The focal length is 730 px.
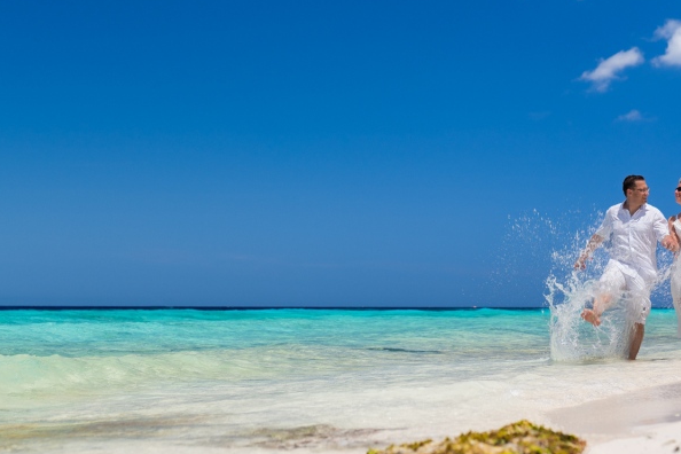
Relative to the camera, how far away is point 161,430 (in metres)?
4.90

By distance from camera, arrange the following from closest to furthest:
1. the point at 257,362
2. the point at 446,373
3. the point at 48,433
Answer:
the point at 48,433 < the point at 446,373 < the point at 257,362

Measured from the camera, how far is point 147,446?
13.7 feet

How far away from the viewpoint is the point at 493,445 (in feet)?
10.1

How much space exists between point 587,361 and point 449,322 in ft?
64.2

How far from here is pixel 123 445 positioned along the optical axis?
4291 millimetres

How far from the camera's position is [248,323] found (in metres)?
25.8

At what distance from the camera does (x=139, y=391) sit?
7732mm

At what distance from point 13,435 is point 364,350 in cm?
852

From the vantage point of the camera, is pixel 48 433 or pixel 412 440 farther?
pixel 48 433

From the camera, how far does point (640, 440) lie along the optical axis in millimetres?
3229

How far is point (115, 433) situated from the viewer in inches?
192

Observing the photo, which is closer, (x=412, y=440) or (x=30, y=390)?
(x=412, y=440)

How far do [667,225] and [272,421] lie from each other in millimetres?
5496

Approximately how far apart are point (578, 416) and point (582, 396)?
3.15 ft

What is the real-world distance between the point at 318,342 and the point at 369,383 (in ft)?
28.8

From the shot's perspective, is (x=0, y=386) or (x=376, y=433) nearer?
(x=376, y=433)

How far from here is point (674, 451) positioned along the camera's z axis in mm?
2988

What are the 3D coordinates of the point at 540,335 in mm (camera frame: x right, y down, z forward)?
(4791, 2597, 17405)

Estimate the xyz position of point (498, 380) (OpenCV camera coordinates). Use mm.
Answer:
(1353, 1313, 6268)

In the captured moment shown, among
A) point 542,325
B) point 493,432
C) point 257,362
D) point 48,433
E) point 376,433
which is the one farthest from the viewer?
point 542,325

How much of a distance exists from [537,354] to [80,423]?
703 centimetres

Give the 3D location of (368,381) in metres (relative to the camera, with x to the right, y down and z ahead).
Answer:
(0.28, 1.52, 7.27)
